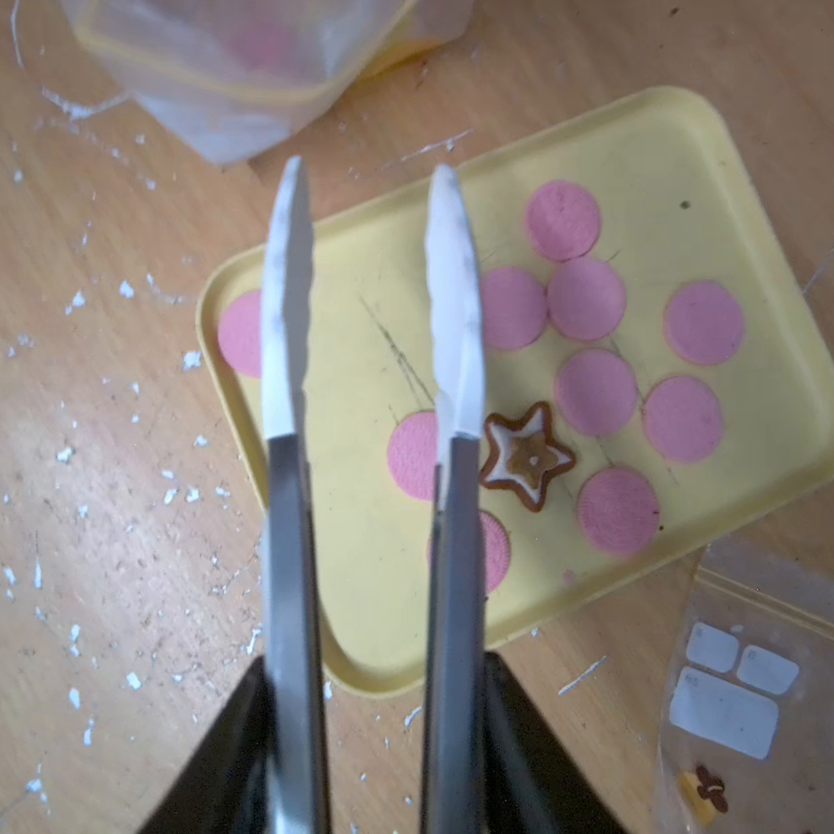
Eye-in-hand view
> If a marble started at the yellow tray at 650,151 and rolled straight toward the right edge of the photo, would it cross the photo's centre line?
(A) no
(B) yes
A
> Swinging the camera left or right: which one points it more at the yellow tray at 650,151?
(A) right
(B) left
A
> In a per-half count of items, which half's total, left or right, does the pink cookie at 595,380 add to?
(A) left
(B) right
B
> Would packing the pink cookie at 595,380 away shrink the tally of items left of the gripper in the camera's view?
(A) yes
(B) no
B
